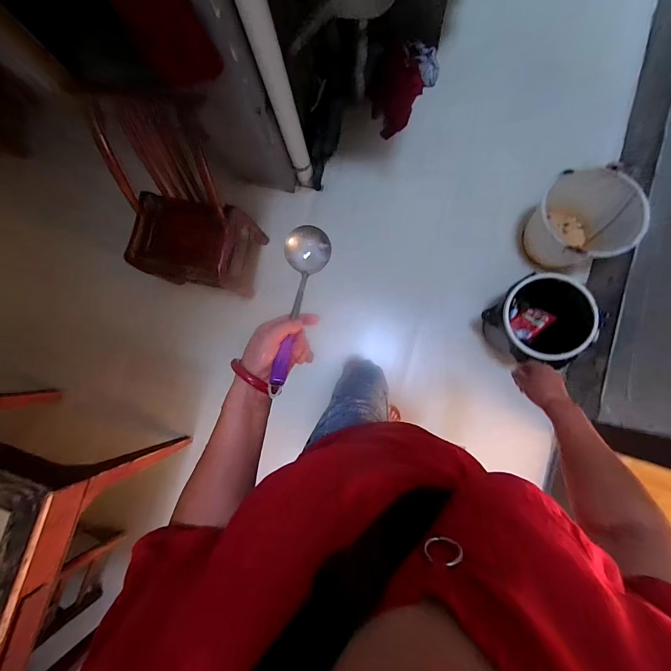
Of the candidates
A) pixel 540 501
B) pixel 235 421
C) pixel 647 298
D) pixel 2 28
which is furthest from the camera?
pixel 2 28

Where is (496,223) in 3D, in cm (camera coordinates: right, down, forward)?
(64.0, -44.6, 128.2)

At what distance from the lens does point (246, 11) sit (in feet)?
2.449

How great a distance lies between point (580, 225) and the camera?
1242 mm

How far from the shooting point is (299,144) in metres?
1.198

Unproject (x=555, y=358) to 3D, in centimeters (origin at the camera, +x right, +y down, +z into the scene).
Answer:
(67.2, 6.9, 98.5)

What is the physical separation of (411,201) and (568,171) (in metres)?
0.548

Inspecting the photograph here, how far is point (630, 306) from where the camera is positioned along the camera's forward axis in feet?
3.324

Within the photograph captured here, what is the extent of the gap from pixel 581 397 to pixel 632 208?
64.7 centimetres

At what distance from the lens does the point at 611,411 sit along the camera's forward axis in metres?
0.987

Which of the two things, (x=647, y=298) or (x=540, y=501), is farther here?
(x=647, y=298)

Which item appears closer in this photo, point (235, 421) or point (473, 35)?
point (235, 421)

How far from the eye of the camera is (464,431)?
53.39 inches

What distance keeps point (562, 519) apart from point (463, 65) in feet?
5.696

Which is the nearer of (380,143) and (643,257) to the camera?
(643,257)

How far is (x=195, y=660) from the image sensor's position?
0.165 meters

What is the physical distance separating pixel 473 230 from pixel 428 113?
531 millimetres

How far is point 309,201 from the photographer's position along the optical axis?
1.423 meters

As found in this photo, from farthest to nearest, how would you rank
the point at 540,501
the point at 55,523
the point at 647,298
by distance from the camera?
the point at 647,298, the point at 55,523, the point at 540,501

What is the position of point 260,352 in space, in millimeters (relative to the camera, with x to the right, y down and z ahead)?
(-95, 21, 404)

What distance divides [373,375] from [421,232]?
2.913 feet

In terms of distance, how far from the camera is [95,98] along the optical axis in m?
1.532

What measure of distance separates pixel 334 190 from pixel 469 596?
4.824ft
